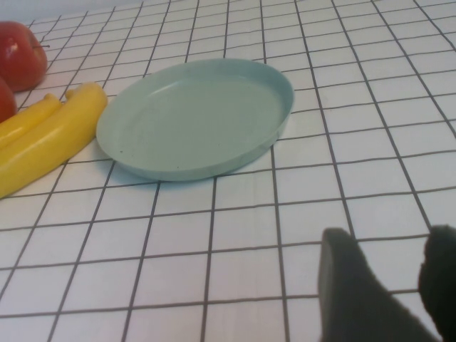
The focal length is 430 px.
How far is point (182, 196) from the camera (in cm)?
35.8
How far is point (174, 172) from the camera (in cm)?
35.6
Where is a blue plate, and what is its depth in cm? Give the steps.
Pixel: (196, 117)
Endpoints: (98, 141), (294, 100)
Size in the image = √((294 − 98)² + (141 − 100)²) = 200 px
Real size ≈ 18.8 cm
Distance = focal length × real size ÷ size in the image = 430 × 18.8 ÷ 200 = 40.4 cm
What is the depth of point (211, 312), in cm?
26.9
